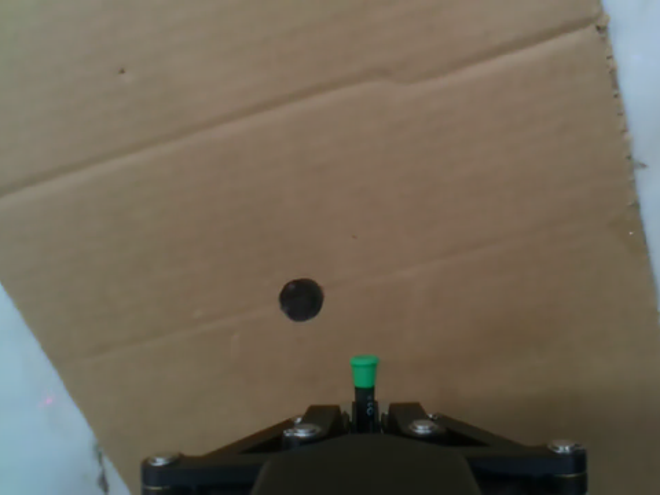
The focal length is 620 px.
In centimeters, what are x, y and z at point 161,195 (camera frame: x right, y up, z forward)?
(-7.4, 2.3, 27.9)

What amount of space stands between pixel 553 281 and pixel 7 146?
0.246 meters

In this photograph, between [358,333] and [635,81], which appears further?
[358,333]

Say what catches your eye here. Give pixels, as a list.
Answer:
- thin black green-tipped stick [363, 385]

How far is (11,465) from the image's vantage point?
1.183 ft

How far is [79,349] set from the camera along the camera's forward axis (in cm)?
31.9

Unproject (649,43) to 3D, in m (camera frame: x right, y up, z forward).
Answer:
(0.126, 0.081, 0.238)

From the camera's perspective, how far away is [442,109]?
251mm

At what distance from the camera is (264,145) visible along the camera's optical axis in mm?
265

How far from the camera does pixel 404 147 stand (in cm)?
25.9

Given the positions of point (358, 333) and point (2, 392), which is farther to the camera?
point (2, 392)

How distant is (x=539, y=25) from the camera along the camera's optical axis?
23.5 centimetres

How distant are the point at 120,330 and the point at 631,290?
24.3 centimetres

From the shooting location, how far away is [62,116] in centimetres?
26.9

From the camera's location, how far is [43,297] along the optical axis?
1.011ft

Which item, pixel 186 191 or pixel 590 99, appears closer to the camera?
pixel 590 99

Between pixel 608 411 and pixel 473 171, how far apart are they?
0.145 m
